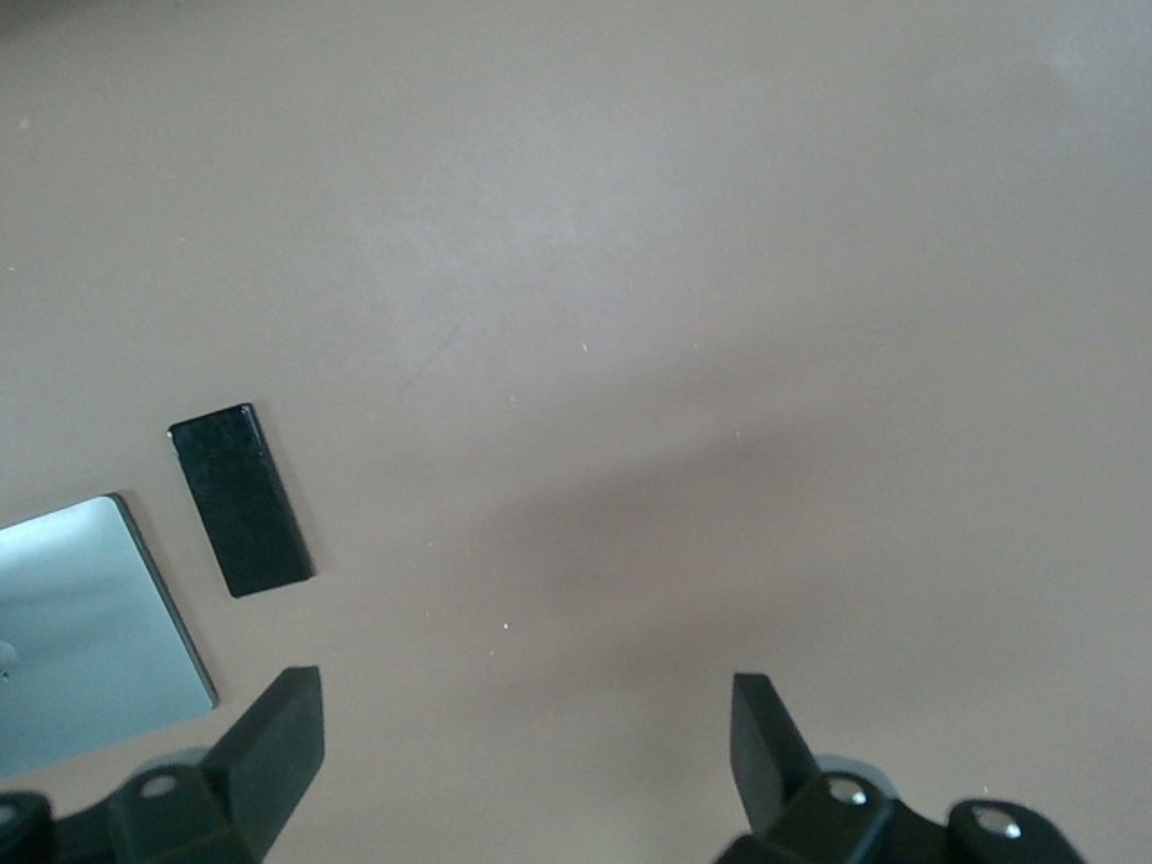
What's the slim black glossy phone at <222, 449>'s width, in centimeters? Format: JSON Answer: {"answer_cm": 7.6}
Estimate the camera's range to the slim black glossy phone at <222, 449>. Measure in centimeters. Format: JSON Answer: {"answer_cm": 57.6}
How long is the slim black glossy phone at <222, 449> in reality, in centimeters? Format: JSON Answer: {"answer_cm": 15.6}
